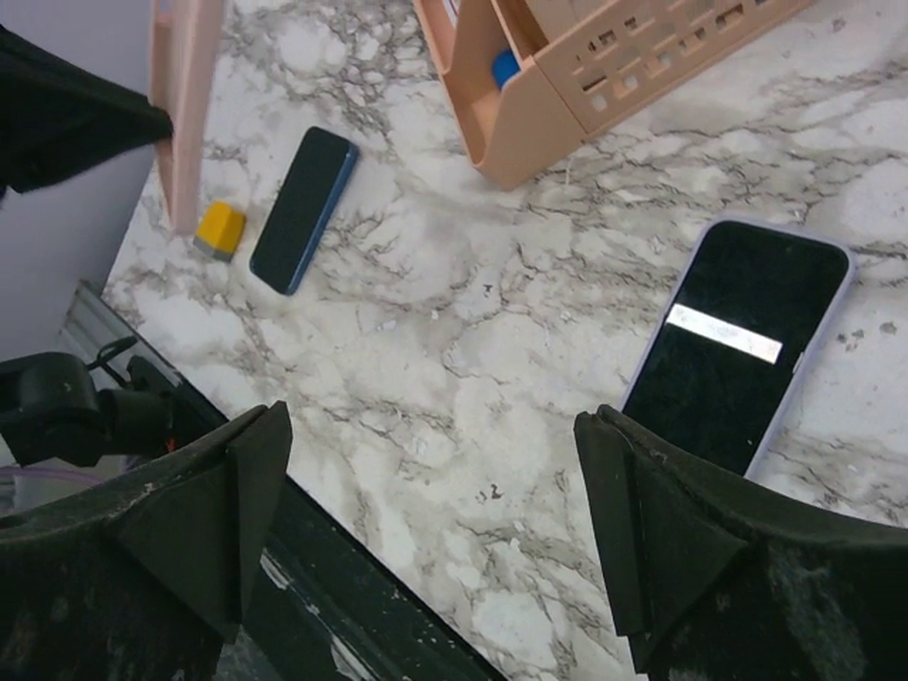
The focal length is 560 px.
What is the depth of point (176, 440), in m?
0.546
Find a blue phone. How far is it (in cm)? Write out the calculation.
Pixel: (327, 156)
Edge pixels: (268, 283), (336, 135)
Span in pixels = sqrt((336 - 268)**2 + (283 - 135)**2) = 163 px
Real span ~ 14.4 cm
Depth = focal length * real span / span in pixels = 560 * 14.4 / 163 = 49.5 cm
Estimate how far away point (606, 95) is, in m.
0.327
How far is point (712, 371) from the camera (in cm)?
29.0
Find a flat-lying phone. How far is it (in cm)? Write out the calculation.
Pixel: (758, 294)
Edge pixels: (670, 301), (805, 368)
Span in pixels = sqrt((805 - 670)**2 + (368 - 301)**2) = 151 px
Real span ~ 7.3 cm
Depth = focal length * real span / span in pixels = 560 * 7.3 / 151 = 27.1 cm
